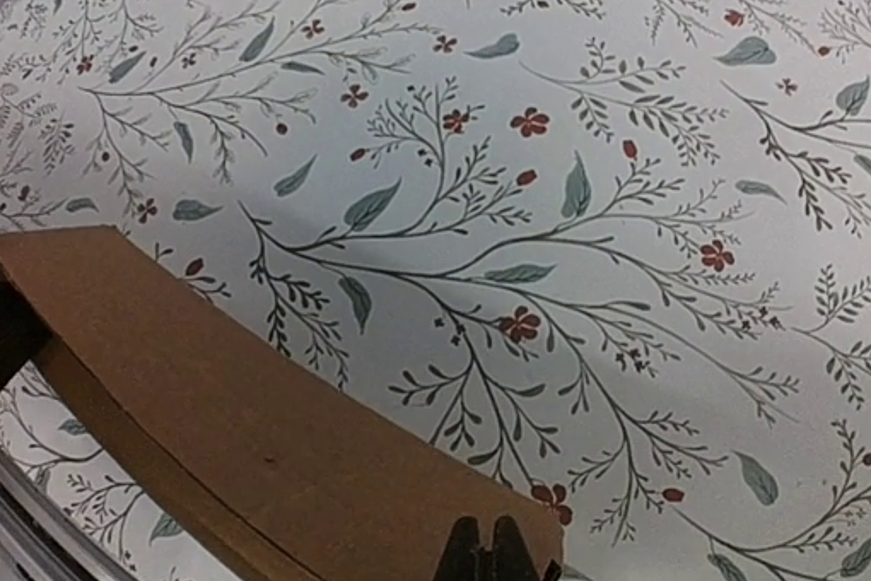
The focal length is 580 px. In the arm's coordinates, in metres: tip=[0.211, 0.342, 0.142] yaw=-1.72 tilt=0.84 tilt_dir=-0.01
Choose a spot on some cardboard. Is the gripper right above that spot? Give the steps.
Cardboard: pixel (325, 503)
Where the gripper would land: (535, 502)
Offset right in the image ≈ -0.035 m
Offset up in the image ≈ 0.005 m
Image right, in the arm's axes = (cos(yaw), sin(yaw)) = (cos(-1.72), sin(-1.72)) = (-0.149, -0.989)
Image up, in the arm's axes = (-sin(yaw), cos(yaw)) = (0.989, -0.149)
Move = offset right * image right + offset up * image up = -0.035 * (-0.149, -0.989) + 0.005 * (0.989, -0.149) = (0.010, 0.034) m
Target = tip + move = (0.211, 0.342) + (0.010, 0.034) = (0.221, 0.376) m
Length of the move = sqrt(0.010^2 + 0.034^2) = 0.035 m
Lined up (within 0.02 m)? 0.035 >= 0.02, so no
